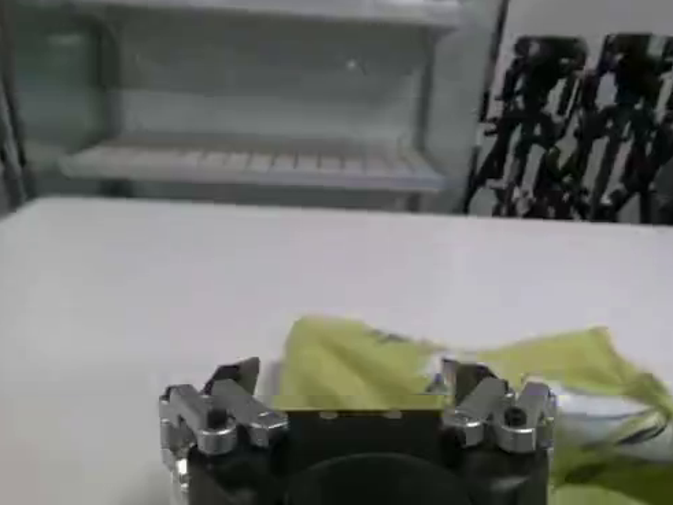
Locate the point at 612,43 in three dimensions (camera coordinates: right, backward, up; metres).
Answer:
(0.683, -1.138, 0.518)

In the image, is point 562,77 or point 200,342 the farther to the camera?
point 562,77

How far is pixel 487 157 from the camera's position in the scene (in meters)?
1.386

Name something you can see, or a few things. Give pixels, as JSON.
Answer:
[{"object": "clothes", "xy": [598, 372]}]

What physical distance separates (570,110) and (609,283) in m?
0.711

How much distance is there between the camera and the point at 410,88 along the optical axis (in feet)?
4.529

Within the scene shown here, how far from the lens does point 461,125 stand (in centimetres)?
105.1

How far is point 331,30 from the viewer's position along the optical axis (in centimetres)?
130.5

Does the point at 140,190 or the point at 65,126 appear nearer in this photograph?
the point at 65,126

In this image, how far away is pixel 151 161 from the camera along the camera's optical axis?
106.5cm

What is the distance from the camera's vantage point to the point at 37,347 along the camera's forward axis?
33.2 centimetres

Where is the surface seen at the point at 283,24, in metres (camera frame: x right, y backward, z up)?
(-0.154, -1.289, 0.650)

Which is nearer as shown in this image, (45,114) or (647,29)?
(45,114)

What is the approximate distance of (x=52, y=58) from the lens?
1.067m

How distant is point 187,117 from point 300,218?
0.936 metres

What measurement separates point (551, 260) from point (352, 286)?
261mm

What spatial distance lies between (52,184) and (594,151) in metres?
1.399

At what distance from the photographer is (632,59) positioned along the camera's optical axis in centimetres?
119.3
